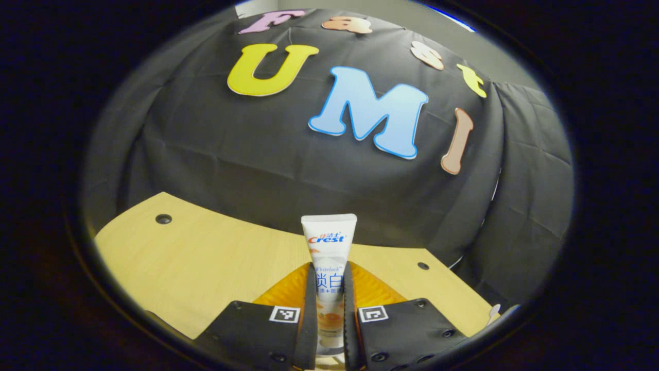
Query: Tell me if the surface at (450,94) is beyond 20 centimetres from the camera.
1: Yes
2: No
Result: 1: Yes
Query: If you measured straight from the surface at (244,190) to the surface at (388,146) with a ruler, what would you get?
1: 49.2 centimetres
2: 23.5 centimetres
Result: 1: 49.2 centimetres
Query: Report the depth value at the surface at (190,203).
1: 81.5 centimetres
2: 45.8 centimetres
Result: 2: 45.8 centimetres
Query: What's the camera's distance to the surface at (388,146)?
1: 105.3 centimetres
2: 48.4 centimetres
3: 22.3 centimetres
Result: 2: 48.4 centimetres
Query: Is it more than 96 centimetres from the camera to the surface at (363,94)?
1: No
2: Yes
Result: 1: No
